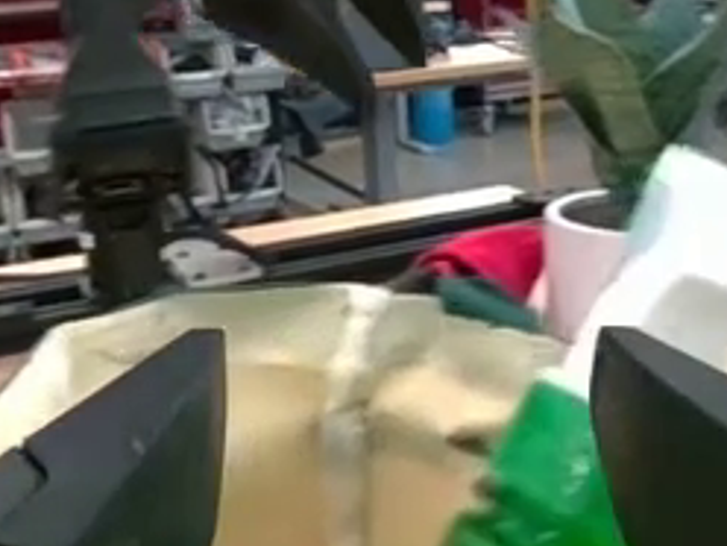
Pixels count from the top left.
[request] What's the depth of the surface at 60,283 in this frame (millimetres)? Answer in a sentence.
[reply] The estimated depth of the surface at 60,283 from the camera is 639 millimetres.
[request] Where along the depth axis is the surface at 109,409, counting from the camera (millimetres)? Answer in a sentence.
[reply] The surface at 109,409 has a depth from the camera of 83 millimetres.
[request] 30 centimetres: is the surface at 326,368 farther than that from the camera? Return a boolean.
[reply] False
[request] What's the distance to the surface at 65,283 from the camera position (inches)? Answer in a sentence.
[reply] The camera sees the surface at 65,283 at a depth of 25.0 inches.
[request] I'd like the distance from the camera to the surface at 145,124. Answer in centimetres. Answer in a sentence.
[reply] Relative to the camera, the surface at 145,124 sits at a depth of 56.6 centimetres.
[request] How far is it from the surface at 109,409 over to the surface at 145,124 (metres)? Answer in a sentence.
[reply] Measured point to point, the surface at 109,409 and the surface at 145,124 are 0.506 metres apart.
